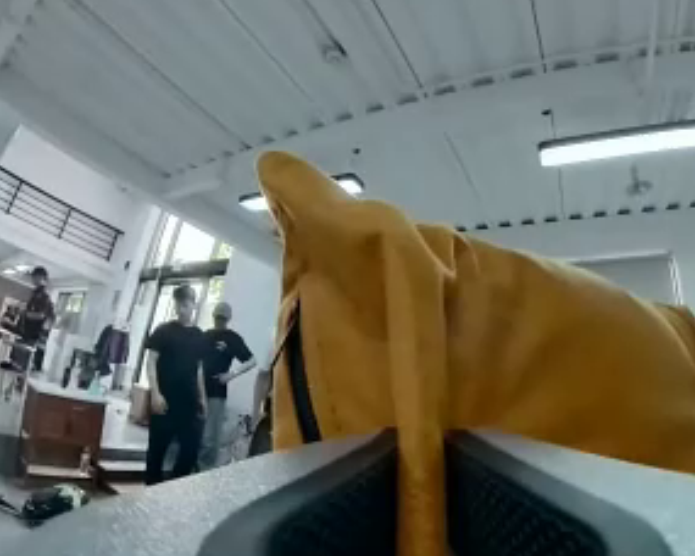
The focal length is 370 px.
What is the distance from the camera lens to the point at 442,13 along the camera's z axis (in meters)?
1.510

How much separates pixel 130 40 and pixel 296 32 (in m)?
1.127

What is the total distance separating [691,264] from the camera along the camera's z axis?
8.182 ft

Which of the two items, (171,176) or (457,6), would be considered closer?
(457,6)

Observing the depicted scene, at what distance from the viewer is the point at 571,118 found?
6.322ft

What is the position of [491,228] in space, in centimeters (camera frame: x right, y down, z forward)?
(151.0, -52.6, 364.8)

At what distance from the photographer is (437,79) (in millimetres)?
1919

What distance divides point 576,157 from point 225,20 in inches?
84.42

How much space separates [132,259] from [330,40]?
631.4 cm

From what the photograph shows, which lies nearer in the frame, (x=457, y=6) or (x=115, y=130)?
(x=457, y=6)

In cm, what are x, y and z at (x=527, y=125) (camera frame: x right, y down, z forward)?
(116.4, -101.0, 209.5)

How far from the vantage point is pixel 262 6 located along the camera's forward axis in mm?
1657

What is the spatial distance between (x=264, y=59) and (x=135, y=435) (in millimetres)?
4488

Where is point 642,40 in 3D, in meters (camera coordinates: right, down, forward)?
(1.469, -1.231, 1.274)

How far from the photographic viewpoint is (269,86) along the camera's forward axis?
2230mm

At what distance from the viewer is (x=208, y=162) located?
10.597 feet

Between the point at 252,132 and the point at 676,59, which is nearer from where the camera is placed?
the point at 676,59

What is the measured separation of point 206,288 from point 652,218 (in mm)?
6141

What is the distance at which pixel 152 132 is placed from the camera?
291.0 cm

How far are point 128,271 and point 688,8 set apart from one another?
318.32 inches

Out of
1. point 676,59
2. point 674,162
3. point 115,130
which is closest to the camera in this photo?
point 676,59

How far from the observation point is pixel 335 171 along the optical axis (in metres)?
3.073

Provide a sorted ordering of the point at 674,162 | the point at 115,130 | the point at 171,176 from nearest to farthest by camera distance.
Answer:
the point at 674,162 < the point at 115,130 < the point at 171,176
